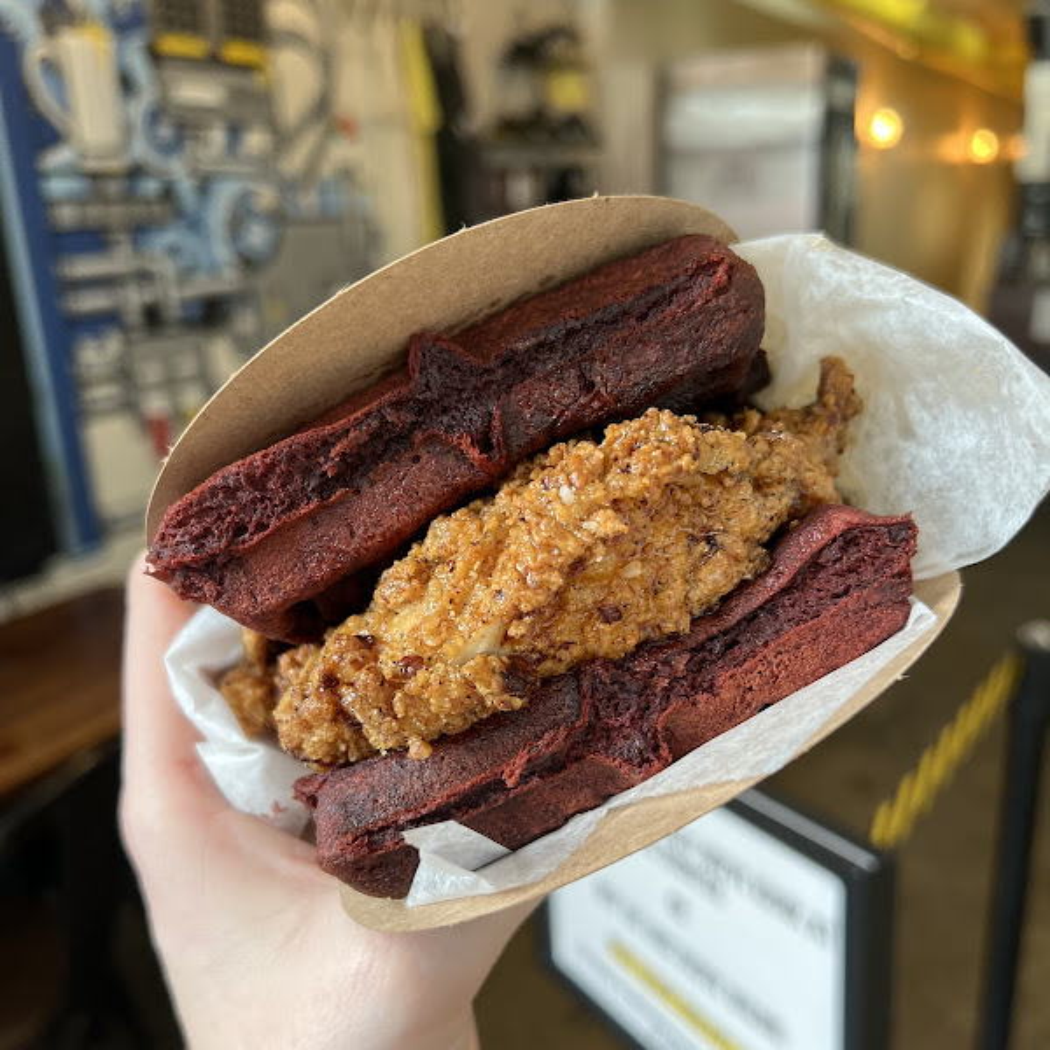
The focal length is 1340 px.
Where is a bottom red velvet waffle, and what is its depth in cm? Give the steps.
Pixel: (627, 706)
Edge pixels: (322, 863), (910, 559)
Apparent size = sqrt((910 - 322)**2 + (863 - 559)**2) = 662 px
Physical size ~ 11.4 cm
Distance from the camera = focal length * physical size / apparent size = 1340 * 11.4 / 662 = 23.1 cm
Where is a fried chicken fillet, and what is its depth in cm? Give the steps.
Pixel: (553, 574)
Edge pixels: (254, 727), (858, 406)
Apparent size = sqrt((858 - 254)**2 + (727 - 406)**2) = 684 px
Physical size ~ 11.5 cm
Distance from the camera = focal length * physical size / apparent size = 1340 * 11.5 / 684 = 22.5 cm
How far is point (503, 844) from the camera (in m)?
0.24
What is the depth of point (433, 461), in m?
0.23
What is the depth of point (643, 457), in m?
0.22
